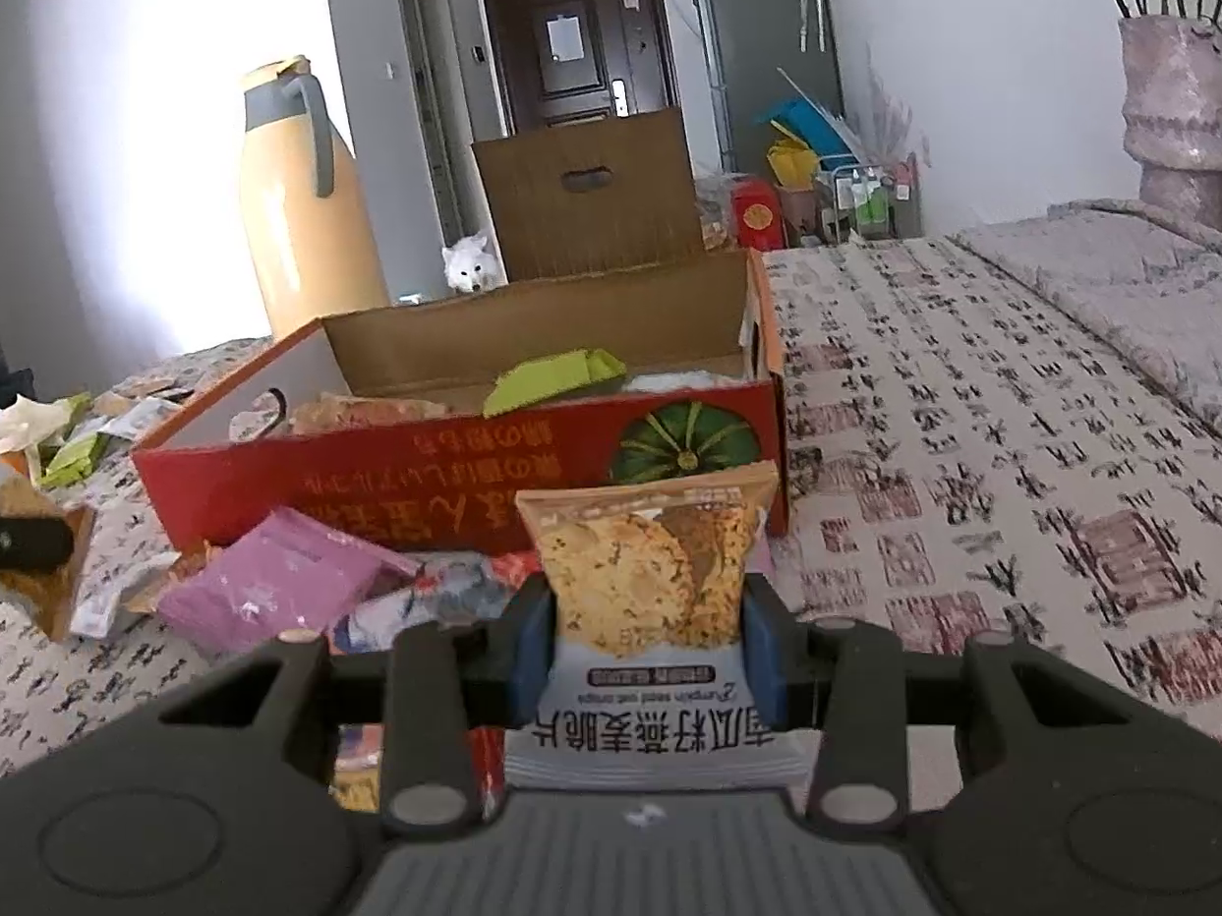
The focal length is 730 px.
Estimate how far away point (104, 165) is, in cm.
261.9
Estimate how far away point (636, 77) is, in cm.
448.6
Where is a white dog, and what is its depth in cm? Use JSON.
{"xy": [473, 269], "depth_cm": 281.8}
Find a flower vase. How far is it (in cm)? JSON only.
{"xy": [1183, 127], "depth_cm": 49.8}
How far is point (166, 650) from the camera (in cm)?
26.8
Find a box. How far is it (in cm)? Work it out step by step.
Position in the image: (598, 194)
Opposite edges: (491, 213), (693, 181)
Size in the image = √((693 − 491)² + (213 − 181)²) = 205 px
Physical size ≈ 37.1 cm
Depth = focal length × physical size / size in the image = 730 × 37.1 / 205 = 132.1 cm
